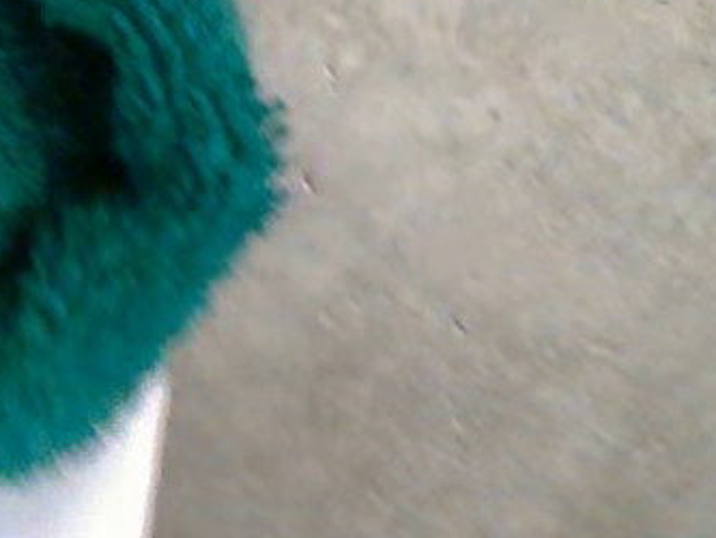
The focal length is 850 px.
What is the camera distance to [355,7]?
51.6cm

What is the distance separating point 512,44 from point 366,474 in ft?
1.29

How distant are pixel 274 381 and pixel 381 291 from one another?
120 mm

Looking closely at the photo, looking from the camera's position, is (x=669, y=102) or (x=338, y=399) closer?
(x=669, y=102)

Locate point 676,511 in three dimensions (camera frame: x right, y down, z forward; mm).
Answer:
(275, 209, 808)

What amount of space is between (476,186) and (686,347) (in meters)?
0.23

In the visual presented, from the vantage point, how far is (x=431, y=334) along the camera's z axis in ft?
2.20

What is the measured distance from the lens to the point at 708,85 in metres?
0.57

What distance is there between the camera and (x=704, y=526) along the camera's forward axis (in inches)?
32.35

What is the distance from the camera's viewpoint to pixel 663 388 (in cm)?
72.0

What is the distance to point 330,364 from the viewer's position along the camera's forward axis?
2.229 feet

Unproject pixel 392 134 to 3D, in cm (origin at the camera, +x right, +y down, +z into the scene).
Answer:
(2.3, -9.0, 56.9)

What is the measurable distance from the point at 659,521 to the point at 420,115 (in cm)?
46.5

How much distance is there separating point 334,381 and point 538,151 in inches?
9.57

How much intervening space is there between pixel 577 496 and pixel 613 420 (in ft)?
0.30

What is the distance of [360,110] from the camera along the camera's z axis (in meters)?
0.56

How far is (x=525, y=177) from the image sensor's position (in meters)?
0.60

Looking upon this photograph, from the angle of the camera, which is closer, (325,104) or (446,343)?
(325,104)

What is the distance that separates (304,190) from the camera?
0.59 meters

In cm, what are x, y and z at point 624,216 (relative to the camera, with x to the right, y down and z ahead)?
(18.6, -3.9, 62.3)

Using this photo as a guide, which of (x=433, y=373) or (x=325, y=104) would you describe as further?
(x=433, y=373)
